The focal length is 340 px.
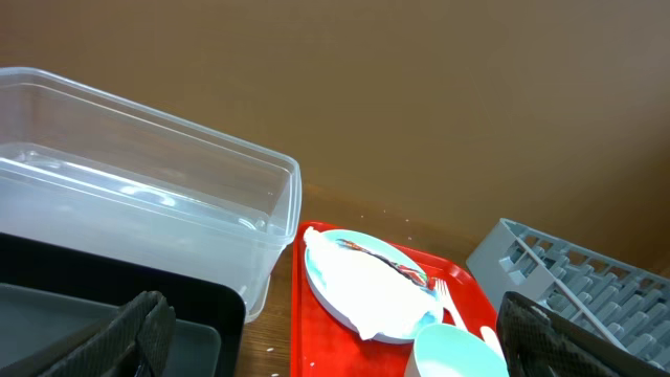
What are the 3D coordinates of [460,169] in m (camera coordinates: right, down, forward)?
(0.245, -0.040, 0.671)

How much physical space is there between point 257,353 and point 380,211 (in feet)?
1.355

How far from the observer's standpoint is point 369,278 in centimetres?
39.4

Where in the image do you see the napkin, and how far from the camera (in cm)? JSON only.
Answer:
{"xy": [361, 293], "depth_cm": 37.2}

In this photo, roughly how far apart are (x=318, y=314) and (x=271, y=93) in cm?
37.1

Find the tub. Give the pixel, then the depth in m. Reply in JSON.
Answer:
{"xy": [146, 209], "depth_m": 0.247}

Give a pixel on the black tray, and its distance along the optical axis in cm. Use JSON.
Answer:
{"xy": [64, 304], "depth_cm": 26.1}

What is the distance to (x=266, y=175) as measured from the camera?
43.1 cm

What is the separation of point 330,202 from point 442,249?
0.222 metres

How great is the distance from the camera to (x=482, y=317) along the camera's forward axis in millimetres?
468

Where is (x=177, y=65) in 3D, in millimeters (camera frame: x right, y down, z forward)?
(-250, -196, 533)

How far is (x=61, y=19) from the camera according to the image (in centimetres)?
48.6

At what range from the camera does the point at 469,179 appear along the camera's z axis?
0.683 meters

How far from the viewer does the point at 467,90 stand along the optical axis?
1.978 ft

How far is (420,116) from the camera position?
0.615 meters

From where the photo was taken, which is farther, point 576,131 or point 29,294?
point 576,131

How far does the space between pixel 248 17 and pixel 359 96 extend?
8.43 inches

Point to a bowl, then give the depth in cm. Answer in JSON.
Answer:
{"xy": [455, 351], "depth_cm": 34.9}

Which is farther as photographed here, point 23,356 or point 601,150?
point 601,150

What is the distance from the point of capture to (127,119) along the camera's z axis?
39.1 cm
